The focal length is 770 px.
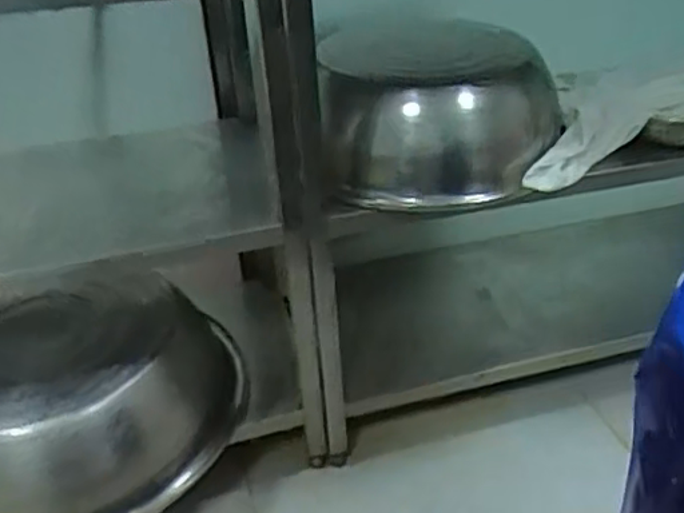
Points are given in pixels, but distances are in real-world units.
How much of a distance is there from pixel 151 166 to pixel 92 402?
1.638 ft

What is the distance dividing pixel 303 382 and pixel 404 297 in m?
0.34

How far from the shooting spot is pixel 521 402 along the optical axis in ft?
5.88

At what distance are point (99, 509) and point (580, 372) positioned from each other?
3.587 feet

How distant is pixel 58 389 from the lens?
52.88 inches

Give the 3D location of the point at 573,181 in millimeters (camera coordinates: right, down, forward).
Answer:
(451, -147, 1461)

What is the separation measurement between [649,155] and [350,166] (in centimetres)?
60.1

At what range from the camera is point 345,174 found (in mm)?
1542

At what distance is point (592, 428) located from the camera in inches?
67.07

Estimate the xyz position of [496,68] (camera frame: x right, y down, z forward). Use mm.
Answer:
(298, -363, 1457)

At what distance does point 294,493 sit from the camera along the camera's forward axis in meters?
1.65

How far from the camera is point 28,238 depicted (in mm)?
1336

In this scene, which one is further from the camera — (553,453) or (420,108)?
(553,453)

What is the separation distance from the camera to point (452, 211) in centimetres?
137.5

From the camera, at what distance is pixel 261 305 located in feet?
6.23

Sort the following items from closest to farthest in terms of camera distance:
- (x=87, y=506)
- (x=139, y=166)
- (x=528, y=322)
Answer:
(x=87, y=506) → (x=139, y=166) → (x=528, y=322)

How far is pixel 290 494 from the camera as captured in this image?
164.7cm

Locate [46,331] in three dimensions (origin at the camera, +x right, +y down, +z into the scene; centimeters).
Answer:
(-52.7, 13.4, 145.7)

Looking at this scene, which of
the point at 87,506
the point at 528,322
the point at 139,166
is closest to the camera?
the point at 87,506

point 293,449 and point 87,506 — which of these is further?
point 293,449

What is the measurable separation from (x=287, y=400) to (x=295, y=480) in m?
0.18

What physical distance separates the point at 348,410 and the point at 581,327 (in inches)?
22.50

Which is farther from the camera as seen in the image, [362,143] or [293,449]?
[293,449]
